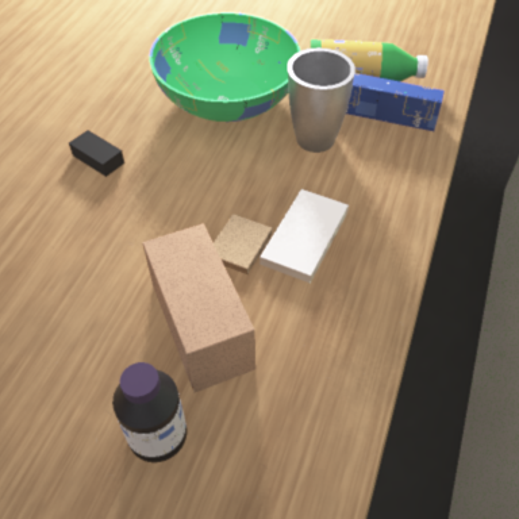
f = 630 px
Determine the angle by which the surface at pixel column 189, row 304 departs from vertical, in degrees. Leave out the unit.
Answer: 90
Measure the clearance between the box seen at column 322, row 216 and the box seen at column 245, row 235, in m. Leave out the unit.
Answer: 0.007
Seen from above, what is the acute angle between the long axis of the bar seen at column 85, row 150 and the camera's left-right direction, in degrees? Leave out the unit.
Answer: 39
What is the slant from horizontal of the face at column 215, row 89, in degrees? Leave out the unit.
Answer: 0
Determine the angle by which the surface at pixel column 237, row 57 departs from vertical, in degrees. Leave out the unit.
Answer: 48
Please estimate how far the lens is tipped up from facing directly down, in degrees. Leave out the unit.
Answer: 38
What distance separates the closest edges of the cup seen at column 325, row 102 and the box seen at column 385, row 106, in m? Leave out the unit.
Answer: 0.028
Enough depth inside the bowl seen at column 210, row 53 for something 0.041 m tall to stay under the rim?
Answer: Yes
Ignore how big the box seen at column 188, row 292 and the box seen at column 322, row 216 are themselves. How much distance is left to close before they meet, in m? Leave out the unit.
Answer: 0.055
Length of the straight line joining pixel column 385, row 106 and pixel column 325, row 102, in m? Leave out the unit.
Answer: 0.136
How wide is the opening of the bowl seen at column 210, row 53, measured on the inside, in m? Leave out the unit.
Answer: 0.192
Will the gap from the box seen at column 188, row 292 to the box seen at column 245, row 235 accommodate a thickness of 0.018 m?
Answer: No
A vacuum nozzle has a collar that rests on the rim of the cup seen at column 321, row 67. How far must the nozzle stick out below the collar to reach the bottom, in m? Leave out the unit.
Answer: 0.107
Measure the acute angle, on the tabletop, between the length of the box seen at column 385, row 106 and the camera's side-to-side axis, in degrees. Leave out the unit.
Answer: 17
